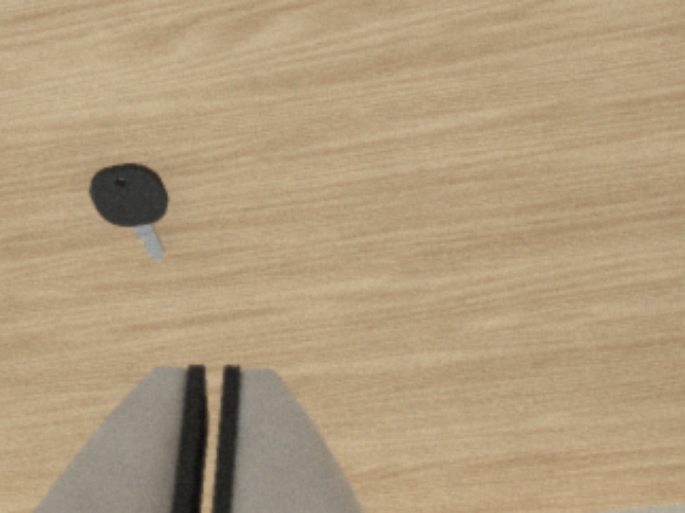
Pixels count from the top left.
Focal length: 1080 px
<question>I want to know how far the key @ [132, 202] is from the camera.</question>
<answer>40.9 centimetres</answer>
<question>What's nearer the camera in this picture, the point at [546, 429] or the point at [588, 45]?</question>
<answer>The point at [588, 45]</answer>
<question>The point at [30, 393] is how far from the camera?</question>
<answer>49.5 centimetres</answer>
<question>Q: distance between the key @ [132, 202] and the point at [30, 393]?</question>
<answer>13.6 centimetres</answer>
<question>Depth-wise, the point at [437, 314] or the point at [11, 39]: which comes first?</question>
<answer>The point at [11, 39]</answer>
